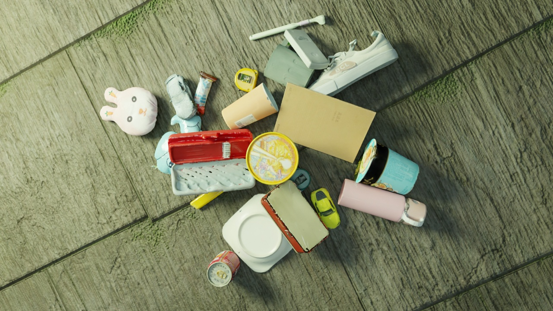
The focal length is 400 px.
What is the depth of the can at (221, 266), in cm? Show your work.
Opposite edges: (235, 253), (210, 283)
True size ≈ 9.5 cm
Size in pixels = √((235 - 210)² + (283 - 253)²) = 39 px
Depth = focal length · true size / size in pixels = 400 · 9.5 / 39 = 97.4 cm
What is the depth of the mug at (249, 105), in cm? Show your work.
Opposite edges: (224, 120), (272, 95)
True size ≈ 13.2 cm
Size in pixels = √((272 - 224)² + (120 - 95)²) = 54 px
Depth = focal length · true size / size in pixels = 400 · 13.2 / 54 = 97.8 cm
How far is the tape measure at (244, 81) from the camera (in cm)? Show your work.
Opposite edges: (247, 67), (247, 92)
True size ≈ 6.1 cm
Size in pixels = 92 - 67 = 25 px
Depth = focal length · true size / size in pixels = 400 · 6.1 / 25 = 97.6 cm
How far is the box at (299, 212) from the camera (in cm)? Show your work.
Opposite edges: (274, 188), (316, 245)
True size ≈ 16.9 cm
Size in pixels = √((316 - 274)² + (245 - 188)²) = 71 px
Depth = focal length · true size / size in pixels = 400 · 16.9 / 71 = 95.2 cm
